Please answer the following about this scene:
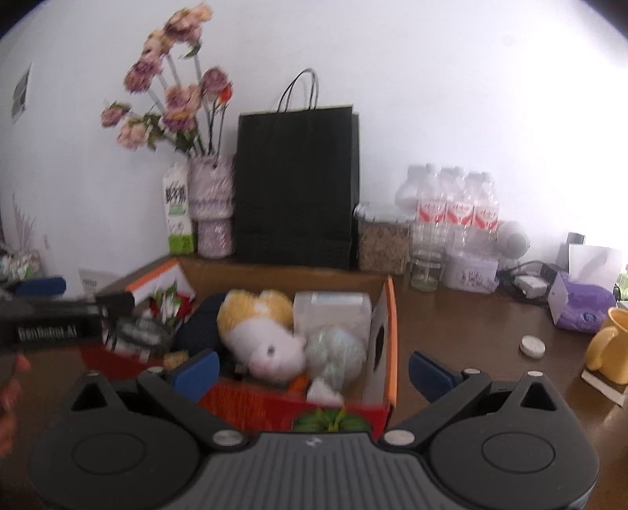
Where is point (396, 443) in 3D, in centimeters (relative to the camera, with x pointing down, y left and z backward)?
(3.4, -1.8, -5.4)

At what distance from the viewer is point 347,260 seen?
0.58 meters

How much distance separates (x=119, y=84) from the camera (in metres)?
0.66

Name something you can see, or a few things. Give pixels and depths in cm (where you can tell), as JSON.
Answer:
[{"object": "plush toy", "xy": [267, 334], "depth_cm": 27.8}, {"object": "yellow mug", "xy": [610, 345]}, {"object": "purple tissue pack", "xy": [585, 310]}, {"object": "plastic container", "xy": [332, 312], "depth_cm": 31.2}, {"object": "pale iridescent ball", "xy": [334, 349], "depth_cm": 27.0}, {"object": "white cap", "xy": [533, 346], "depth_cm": 32.0}]

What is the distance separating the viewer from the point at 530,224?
54.3 centimetres

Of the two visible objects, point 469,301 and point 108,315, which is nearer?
point 108,315

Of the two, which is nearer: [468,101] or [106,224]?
[468,101]

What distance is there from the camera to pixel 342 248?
57.3cm

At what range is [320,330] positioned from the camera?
0.977ft

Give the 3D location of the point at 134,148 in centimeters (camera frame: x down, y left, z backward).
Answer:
(-30.2, 40.5, -50.8)

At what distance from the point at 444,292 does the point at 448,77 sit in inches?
18.65

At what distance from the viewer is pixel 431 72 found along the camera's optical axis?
477 mm

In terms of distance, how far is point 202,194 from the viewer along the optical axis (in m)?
0.60

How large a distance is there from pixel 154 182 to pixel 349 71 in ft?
2.12

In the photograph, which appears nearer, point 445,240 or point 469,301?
point 469,301

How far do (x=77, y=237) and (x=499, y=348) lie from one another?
1.51 meters

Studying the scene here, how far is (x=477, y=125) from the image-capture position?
49.8cm

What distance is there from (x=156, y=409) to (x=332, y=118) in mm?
546
